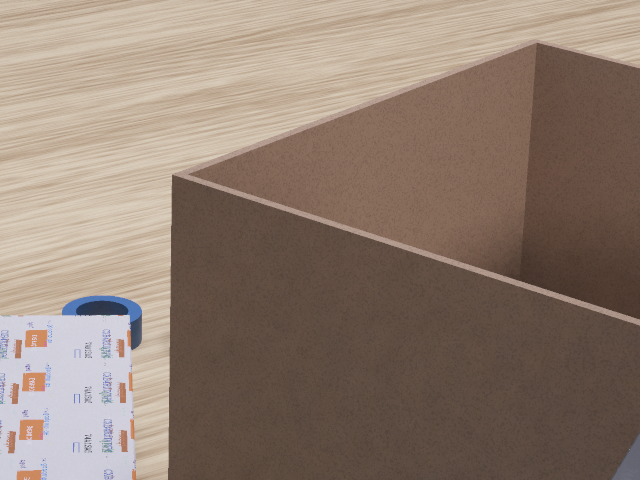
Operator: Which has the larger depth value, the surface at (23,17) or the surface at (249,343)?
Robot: the surface at (23,17)
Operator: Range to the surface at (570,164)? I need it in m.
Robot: 1.28 meters
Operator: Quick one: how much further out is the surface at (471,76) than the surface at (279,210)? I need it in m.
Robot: 0.21 meters
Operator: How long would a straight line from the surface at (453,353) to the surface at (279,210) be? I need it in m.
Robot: 0.10 meters
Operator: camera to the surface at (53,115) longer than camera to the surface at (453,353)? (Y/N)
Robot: Y
